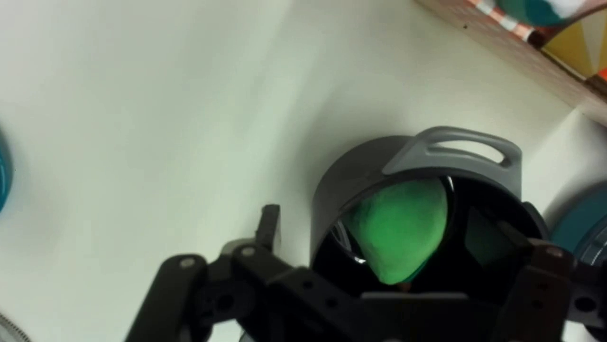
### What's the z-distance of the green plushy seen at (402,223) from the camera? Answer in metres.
In camera coordinates, the green plushy seen at (402,223) has a depth of 0.172 m.

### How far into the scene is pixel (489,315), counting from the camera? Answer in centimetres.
Pixel (489,315) appears at a camera distance of 8.8 cm.

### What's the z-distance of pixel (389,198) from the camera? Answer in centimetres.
The estimated depth of pixel (389,198) from the camera is 17.0 cm.

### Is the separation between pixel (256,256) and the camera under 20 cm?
Yes

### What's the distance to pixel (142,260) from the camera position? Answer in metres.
Looking through the camera, pixel (142,260) is about 0.247 m away.

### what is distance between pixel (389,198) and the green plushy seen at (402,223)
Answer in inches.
Pixel (389,198) and the green plushy seen at (402,223) sit about 0.6 in from each other.

